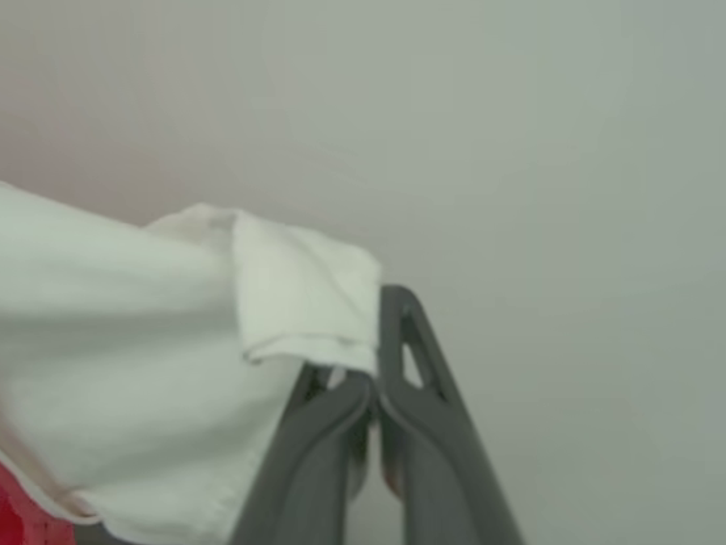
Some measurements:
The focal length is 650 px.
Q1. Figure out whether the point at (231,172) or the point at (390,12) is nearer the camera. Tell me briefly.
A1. That would be the point at (390,12).

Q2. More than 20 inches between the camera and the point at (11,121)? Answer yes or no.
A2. No.

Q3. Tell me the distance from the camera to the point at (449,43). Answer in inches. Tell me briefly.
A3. The point at (449,43) sits about 8.6 inches away.

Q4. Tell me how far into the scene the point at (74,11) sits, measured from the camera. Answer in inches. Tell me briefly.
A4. Looks like 9.1 inches.

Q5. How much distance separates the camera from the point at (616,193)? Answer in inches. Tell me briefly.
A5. Its depth is about 9.4 inches.

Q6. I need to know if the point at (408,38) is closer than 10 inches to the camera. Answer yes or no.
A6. Yes.

